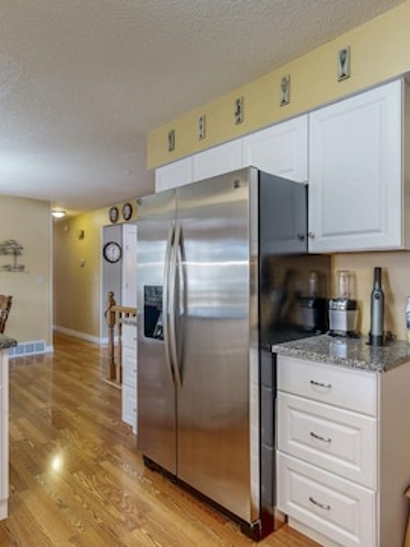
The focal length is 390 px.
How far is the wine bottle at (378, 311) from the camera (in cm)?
192.6
